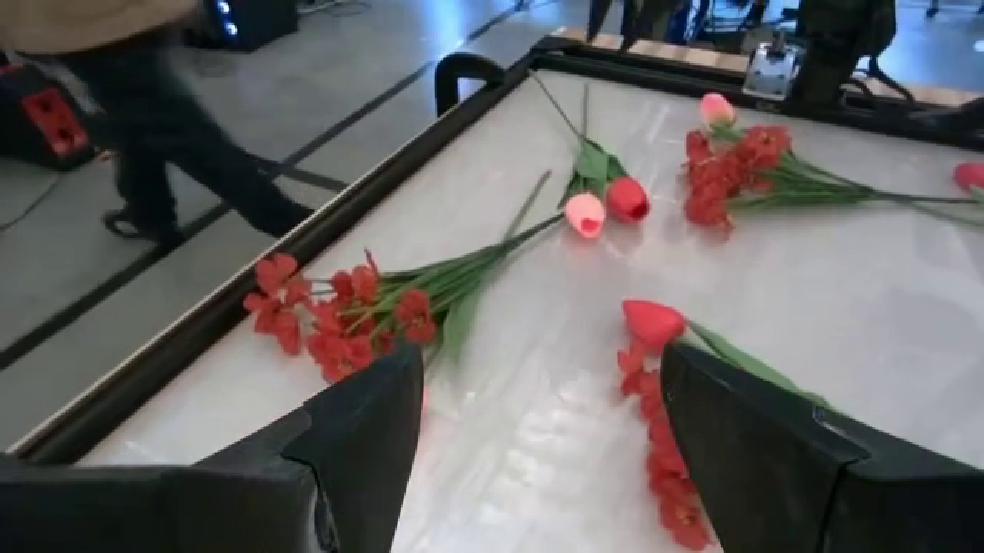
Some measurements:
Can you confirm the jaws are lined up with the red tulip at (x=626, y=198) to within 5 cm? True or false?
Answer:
false
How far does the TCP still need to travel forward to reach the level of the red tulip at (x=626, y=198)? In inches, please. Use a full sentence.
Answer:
Along the gripper's pointing direction, the red tulip at (x=626, y=198) lies ahead of the fingertips by 13.4 in.
